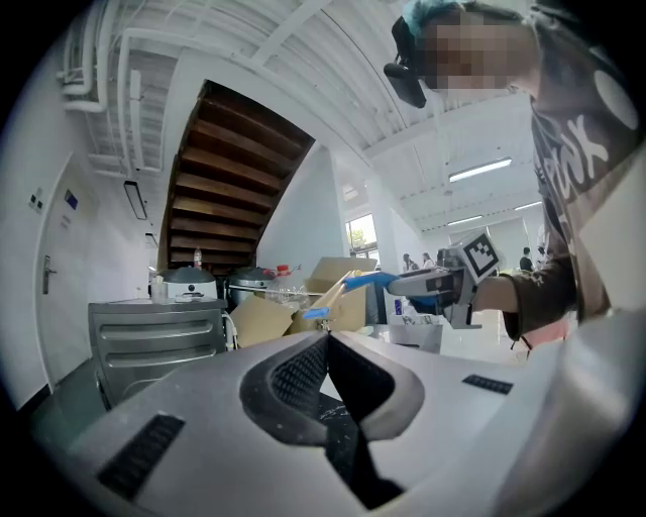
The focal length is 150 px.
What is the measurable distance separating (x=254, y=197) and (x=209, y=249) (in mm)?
1021

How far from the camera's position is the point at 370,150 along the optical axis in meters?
1.801

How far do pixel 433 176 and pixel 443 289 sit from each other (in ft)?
11.078

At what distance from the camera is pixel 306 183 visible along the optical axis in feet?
5.878

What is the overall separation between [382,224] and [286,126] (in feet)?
5.625

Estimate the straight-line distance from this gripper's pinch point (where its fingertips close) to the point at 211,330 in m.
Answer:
0.600

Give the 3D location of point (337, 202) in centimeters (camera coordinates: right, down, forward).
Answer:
(12.8, -55.0, 146.9)

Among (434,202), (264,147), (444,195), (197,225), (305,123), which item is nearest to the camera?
(305,123)

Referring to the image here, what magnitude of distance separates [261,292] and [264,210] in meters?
1.444

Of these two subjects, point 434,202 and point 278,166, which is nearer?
point 278,166

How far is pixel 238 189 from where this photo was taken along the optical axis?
5.250ft

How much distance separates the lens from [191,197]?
1363mm

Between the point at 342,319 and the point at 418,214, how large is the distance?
459.6cm

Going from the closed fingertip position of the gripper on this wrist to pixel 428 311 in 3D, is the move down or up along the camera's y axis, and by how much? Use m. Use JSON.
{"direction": "down", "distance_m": 0.051}

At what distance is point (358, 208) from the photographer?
11.987 feet

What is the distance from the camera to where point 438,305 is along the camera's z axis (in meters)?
0.231

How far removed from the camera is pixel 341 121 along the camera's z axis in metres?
1.399

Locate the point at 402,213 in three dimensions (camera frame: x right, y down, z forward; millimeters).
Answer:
(1937, -1097, 3496)

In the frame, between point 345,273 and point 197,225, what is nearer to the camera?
point 345,273

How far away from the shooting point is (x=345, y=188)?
2.954 meters

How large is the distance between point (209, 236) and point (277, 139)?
156.5cm

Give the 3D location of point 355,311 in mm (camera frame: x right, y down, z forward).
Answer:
(195, 342, 916)

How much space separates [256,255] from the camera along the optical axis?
2488mm

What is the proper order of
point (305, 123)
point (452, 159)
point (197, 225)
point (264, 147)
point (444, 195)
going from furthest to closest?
1. point (444, 195)
2. point (452, 159)
3. point (197, 225)
4. point (264, 147)
5. point (305, 123)

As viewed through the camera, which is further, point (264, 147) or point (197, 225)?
point (197, 225)

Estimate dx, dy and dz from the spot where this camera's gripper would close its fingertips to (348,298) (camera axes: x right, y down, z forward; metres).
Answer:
(0.131, 0.187, 0.753)

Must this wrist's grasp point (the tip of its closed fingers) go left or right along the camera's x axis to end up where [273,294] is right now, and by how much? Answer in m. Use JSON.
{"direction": "left", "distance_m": 0.283}
